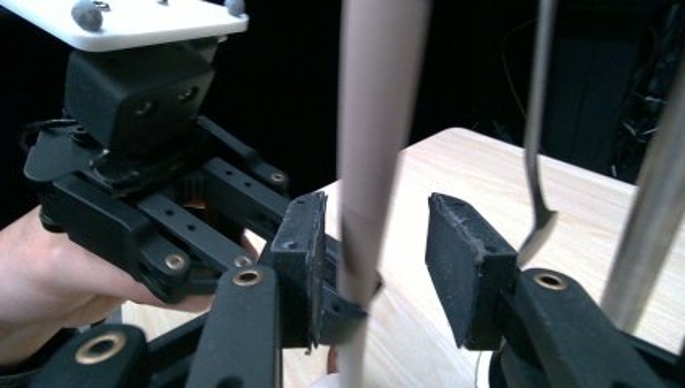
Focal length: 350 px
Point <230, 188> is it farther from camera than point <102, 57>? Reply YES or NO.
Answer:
YES
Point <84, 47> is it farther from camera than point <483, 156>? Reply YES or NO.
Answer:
NO
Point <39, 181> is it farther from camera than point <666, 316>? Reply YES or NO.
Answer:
NO
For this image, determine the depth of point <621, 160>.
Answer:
133.6 centimeters
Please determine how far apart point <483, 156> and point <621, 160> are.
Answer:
116.1 centimeters
